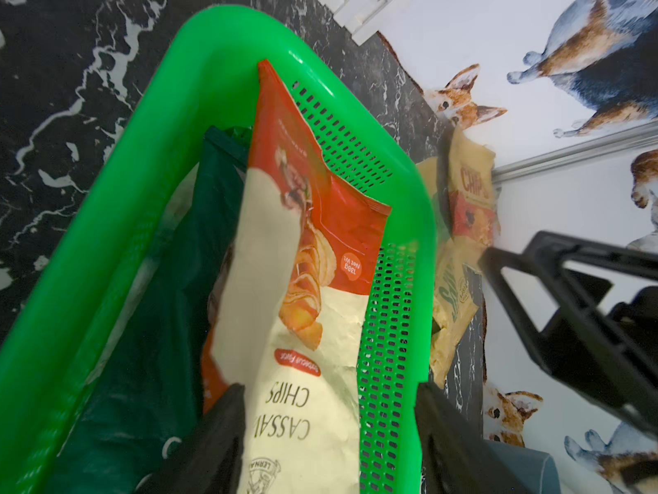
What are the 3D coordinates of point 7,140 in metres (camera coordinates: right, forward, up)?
(-0.186, 0.163, 0.058)

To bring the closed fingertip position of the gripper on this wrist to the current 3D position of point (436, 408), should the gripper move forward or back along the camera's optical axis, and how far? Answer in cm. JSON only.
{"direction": "back", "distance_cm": 1.8}

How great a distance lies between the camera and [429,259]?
0.952ft

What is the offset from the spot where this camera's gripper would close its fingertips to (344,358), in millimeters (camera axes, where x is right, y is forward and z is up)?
(13, 165, -49)

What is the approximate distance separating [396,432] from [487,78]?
0.577 metres

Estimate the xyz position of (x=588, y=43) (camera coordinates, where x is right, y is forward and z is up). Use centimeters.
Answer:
(41.8, 42.7, 30.6)

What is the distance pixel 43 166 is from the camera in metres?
0.171

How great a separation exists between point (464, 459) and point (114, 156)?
15.4 centimetres

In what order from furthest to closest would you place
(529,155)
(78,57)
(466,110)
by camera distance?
(529,155) > (466,110) > (78,57)

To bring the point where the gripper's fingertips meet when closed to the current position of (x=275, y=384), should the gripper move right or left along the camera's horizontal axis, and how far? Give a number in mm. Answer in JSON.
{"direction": "left", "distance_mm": 39}

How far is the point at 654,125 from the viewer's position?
0.516 metres

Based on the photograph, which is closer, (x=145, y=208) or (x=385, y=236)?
(x=145, y=208)

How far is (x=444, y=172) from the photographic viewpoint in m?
0.571

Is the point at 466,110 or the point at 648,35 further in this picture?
the point at 466,110

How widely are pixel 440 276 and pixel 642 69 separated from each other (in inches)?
18.76

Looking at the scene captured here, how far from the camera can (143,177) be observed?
12.5 cm

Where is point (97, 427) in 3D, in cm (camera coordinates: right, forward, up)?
(-11.8, 14.6, -8.6)

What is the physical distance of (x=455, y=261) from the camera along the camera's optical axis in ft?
1.597

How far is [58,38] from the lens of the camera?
18.2 cm

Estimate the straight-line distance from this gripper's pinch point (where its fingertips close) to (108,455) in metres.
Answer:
0.135

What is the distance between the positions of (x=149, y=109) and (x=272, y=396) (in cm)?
17.3

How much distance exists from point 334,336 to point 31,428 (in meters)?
0.192

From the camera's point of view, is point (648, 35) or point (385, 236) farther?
point (648, 35)

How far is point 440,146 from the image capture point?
22.42 inches

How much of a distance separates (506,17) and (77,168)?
575mm

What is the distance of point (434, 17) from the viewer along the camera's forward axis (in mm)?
434

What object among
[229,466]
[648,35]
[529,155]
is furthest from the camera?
[529,155]
